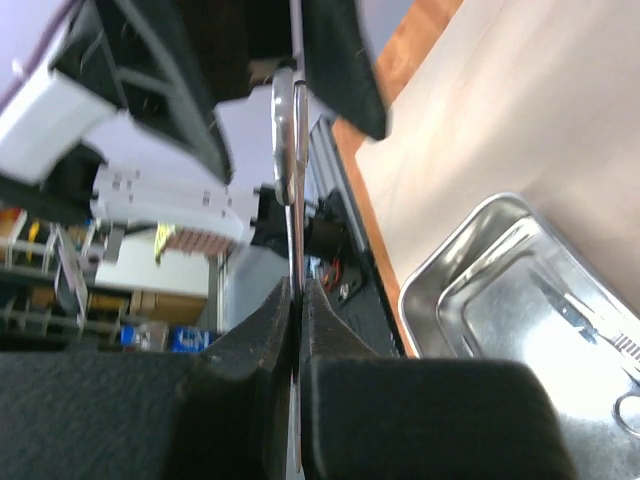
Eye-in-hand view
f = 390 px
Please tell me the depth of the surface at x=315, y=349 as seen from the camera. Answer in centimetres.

The distance between the lens and the surface at x=315, y=349 is 8.0 cm.

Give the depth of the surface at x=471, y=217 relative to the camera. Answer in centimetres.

Along the camera's viewing axis, the surface at x=471, y=217 is 33.7 cm out.

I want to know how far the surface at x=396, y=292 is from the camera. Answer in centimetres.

From the viewpoint of this photo, the surface at x=396, y=292 is 46.7 cm away.

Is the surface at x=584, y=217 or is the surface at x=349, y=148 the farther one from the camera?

Between the surface at x=584, y=217 and the surface at x=349, y=148, the greater distance from the camera belongs to the surface at x=349, y=148.

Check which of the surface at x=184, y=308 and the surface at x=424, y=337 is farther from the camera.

Depth comparison of the surface at x=184, y=308 and the surface at x=424, y=337: the farther is the surface at x=184, y=308.

